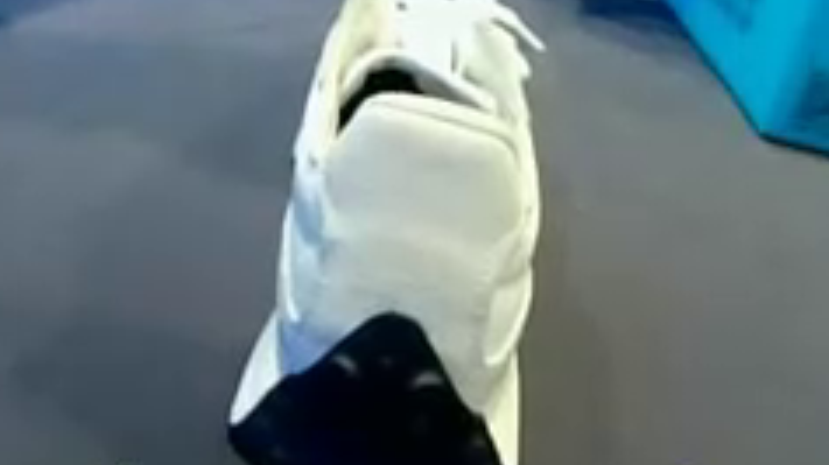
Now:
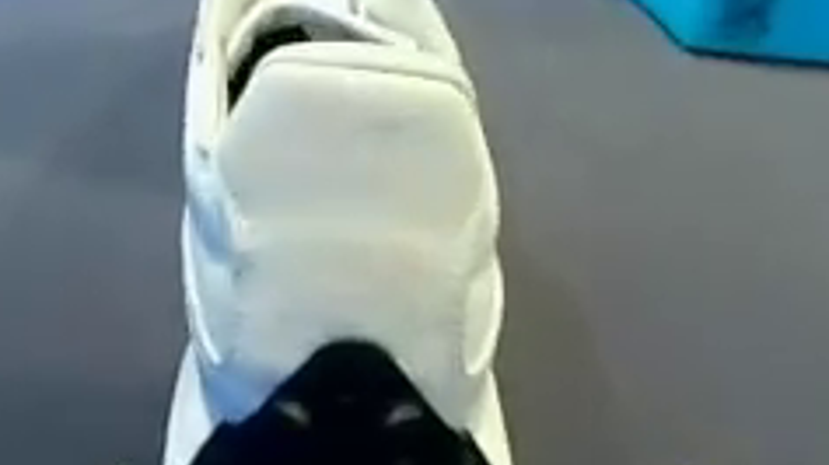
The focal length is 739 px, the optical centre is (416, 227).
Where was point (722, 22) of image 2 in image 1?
[797, 115]
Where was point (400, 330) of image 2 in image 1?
[434, 314]
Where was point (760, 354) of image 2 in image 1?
[764, 411]
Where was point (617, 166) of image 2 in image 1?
[673, 231]
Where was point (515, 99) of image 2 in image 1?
[593, 160]
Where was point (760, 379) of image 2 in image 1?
[759, 432]
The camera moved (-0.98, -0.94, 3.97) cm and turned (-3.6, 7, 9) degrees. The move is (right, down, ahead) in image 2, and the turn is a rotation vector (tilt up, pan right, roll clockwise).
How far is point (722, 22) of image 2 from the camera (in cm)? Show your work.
Match in image 1: (797, 115)
Lens distortion: too large to triangulate
Depth by eye ≈ 44.1 cm
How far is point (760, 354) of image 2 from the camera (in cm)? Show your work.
Match in image 1: (764, 411)
Lens distortion: too large to triangulate
Depth by eye ≈ 23.8 cm
